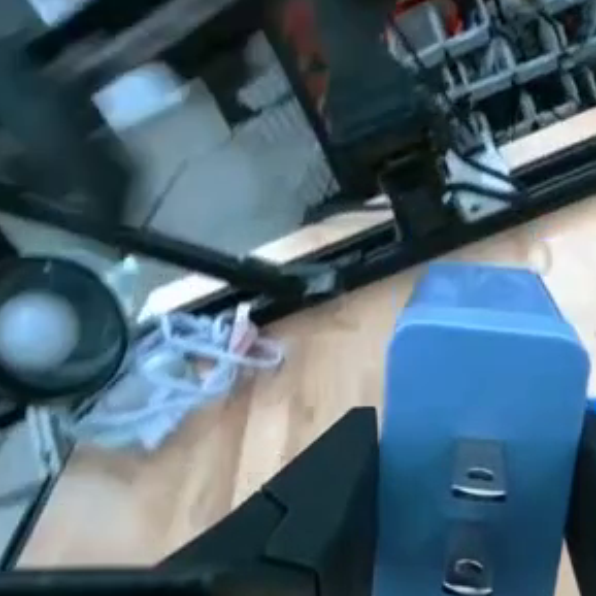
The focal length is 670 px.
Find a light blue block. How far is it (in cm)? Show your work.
Pixel: (483, 458)
Edges: (383, 434), (576, 454)
Span in pixels = sqrt((576 - 383)^2 + (454 - 434)^2) = 194 px
True span ≈ 2.6 cm
Distance = focal length * true span / span in pixels = 670 * 2.6 / 194 = 9.0 cm
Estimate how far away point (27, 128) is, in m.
0.211
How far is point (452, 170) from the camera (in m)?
0.588
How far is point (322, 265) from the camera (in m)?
0.616
